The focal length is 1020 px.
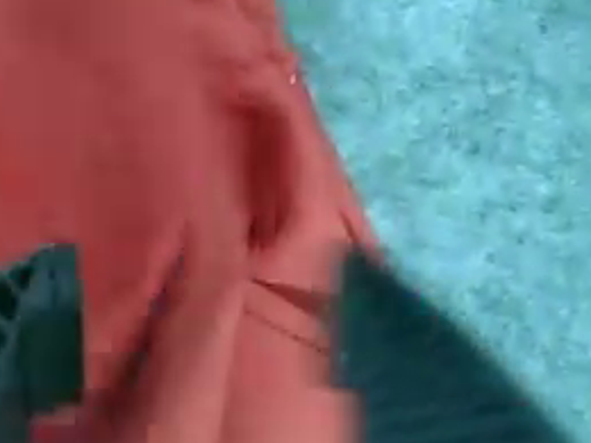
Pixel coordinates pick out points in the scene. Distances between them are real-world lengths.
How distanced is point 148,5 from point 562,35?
7.7 cm

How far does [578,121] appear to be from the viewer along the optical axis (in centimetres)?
19.7

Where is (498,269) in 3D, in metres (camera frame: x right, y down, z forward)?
(0.036, 0.008, 0.197)

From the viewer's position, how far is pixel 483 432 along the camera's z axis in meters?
0.10

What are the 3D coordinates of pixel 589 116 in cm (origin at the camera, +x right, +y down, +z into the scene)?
(5.3, -2.0, 19.7)

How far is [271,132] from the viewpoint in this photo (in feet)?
0.57

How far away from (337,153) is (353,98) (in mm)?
11

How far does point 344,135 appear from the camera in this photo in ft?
0.63

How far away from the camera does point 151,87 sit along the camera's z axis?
0.551 feet

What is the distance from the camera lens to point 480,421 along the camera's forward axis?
101 mm

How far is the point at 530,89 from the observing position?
196 mm

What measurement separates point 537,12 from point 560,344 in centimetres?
6.0

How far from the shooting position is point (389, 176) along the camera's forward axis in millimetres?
194

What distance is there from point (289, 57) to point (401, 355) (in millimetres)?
88

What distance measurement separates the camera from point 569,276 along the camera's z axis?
198 millimetres

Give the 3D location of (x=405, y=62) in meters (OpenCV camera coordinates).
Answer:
(0.020, -0.030, 0.193)
